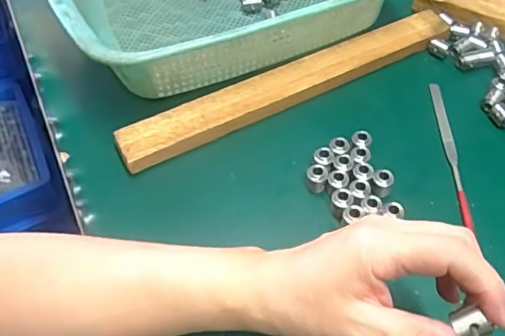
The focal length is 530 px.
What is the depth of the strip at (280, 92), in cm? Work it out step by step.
Edge pixels: (120, 154), (445, 25)
True size ~ 29.9 cm
Size in the image = sqrt((445 - 120)**2 + (154 - 25)**2) = 350 px
Distance from the camera = focal length * true size / size in the image = 530 * 29.9 / 350 = 45.3 cm
